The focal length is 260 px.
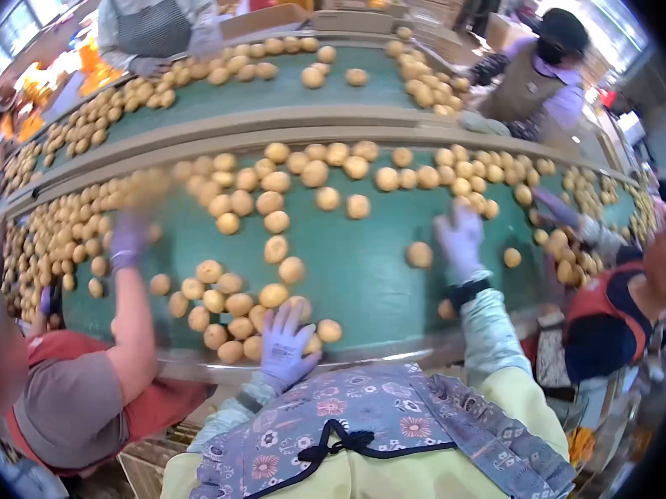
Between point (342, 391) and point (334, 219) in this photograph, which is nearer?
point (342, 391)

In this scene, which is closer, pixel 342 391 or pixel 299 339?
pixel 342 391

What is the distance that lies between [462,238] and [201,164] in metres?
0.649

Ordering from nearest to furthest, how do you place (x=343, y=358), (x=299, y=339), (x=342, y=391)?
1. (x=342, y=391)
2. (x=299, y=339)
3. (x=343, y=358)

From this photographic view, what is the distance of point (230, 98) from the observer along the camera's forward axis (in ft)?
2.209

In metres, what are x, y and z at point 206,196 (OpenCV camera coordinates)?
(-0.314, -0.133, 0.575)

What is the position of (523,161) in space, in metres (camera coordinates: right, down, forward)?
(0.687, -0.307, 0.688)

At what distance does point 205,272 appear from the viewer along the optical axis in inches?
20.41

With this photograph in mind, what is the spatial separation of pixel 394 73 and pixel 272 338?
2.909 feet

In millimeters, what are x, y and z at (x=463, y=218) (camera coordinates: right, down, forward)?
(282, -65, 499)

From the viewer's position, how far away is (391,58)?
0.720 metres

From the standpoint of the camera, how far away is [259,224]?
59.8 centimetres

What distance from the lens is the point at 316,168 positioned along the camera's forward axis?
1.918 feet

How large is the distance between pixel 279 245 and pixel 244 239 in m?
0.114

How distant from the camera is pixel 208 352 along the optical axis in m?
0.554

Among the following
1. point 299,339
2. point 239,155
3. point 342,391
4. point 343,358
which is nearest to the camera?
point 342,391

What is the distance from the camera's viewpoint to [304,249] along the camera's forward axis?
0.593 metres

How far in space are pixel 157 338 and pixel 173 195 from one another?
0.374 metres

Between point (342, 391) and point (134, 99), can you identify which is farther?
point (134, 99)

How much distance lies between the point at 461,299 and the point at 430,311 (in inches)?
4.36

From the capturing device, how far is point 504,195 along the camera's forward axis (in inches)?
25.74

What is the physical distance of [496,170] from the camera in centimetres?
64.6

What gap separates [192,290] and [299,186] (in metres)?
0.354
